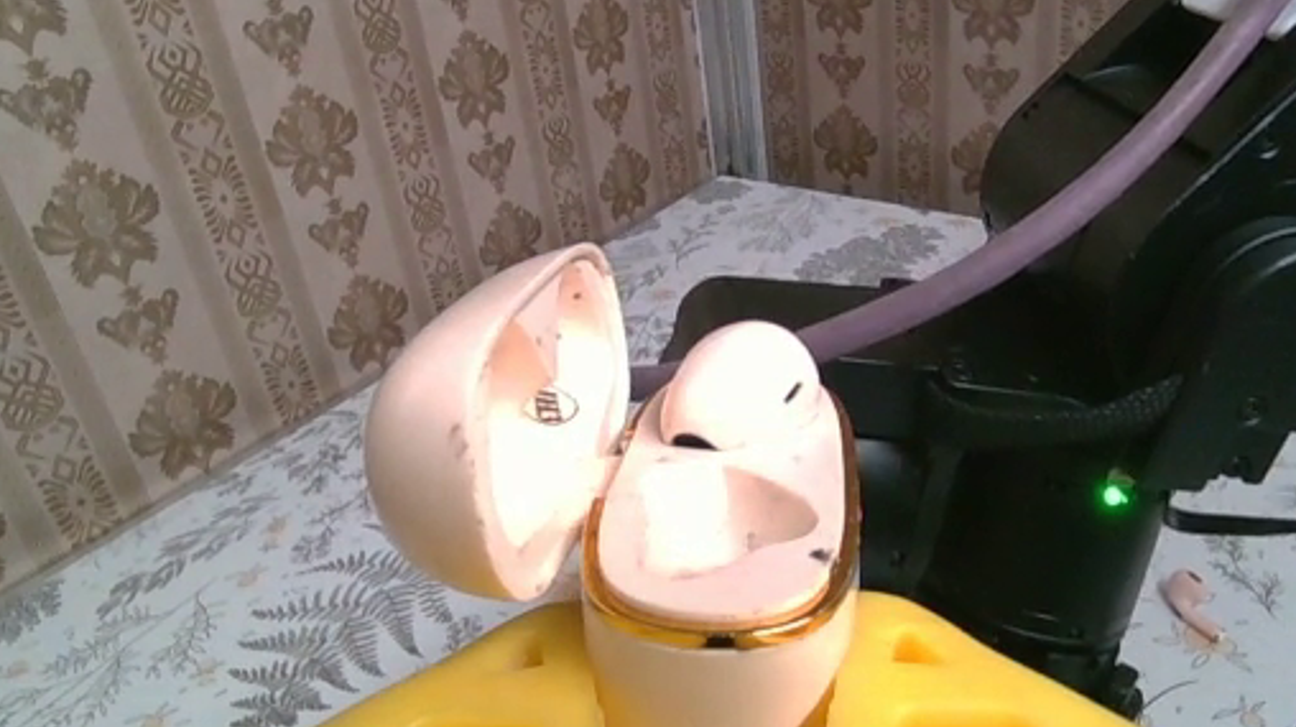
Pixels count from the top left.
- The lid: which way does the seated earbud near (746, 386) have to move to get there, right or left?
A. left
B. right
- A
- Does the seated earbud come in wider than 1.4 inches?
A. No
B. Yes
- A
